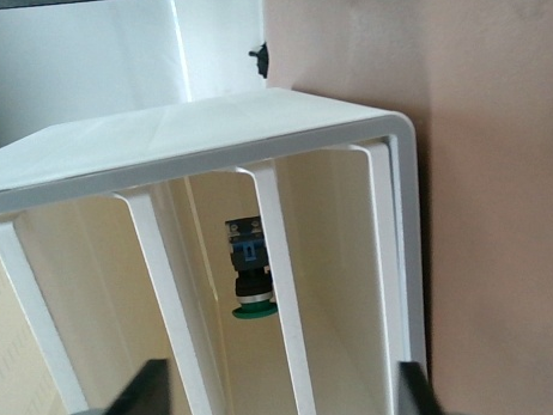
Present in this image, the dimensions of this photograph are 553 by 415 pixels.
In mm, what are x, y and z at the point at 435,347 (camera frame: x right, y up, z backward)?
(106, -93, -299)

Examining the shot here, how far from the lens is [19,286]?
0.802 feet

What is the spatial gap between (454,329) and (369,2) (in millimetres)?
217

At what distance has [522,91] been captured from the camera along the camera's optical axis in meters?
0.177

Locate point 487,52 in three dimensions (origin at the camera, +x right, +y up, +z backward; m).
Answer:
(0.091, 0.067, -0.194)

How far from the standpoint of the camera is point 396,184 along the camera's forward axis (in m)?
0.268

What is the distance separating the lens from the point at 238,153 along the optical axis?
0.239 meters

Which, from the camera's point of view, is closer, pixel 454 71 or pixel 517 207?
pixel 517 207

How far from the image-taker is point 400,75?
279mm

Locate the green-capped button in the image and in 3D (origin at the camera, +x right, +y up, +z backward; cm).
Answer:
(250, 274), at (-1.9, -5.1, -35.4)

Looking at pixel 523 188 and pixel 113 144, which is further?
pixel 113 144

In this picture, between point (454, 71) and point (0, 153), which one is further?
point (0, 153)

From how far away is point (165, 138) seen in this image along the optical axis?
298mm

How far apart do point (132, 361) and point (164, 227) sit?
175 mm

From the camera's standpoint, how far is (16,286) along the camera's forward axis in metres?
0.244

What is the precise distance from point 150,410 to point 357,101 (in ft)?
0.929

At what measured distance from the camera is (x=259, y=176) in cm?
25.1

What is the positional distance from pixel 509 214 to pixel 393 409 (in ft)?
0.656
